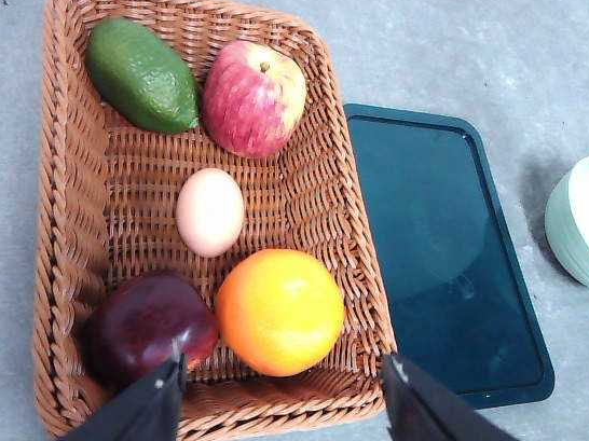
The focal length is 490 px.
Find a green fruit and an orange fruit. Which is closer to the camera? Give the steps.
Green fruit: pixel (137, 72), depth ~ 31.2 cm
Orange fruit: pixel (278, 304), depth ~ 27.6 cm
Depths: 27.6 < 31.2
Closer to the camera: orange fruit
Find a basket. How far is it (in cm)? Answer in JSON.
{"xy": [113, 176], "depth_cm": 33.4}
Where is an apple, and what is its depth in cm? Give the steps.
Pixel: (255, 92)
Opposite edges: (228, 150), (275, 51)
Apparent span = sqrt((275 - 228)**2 + (150 - 51)**2) = 110 px
Real span ~ 7.5 cm
Depth = focal length * real span / apparent span = 490 * 7.5 / 110 = 33.4 cm
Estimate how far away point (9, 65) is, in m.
0.349
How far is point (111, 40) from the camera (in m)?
0.312
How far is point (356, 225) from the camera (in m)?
0.326
